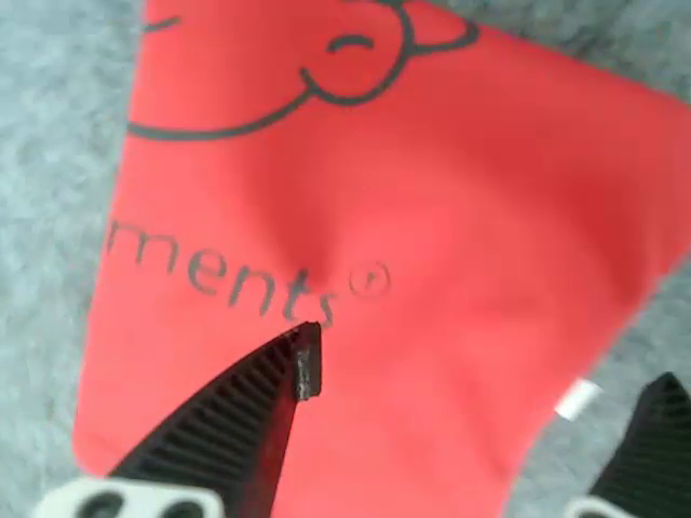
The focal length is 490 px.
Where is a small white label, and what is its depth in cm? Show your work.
Position in the image: (578, 400)
Endpoints: (561, 416), (591, 382)
Size in the image = √((591 - 561)² + (416 - 382)²) = 45 px
True size ≈ 1.9 cm
Depth = focal length × true size / size in the image = 490 × 1.9 / 45 = 20.7 cm
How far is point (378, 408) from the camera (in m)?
0.20
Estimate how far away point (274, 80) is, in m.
0.15
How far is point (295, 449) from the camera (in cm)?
21.9
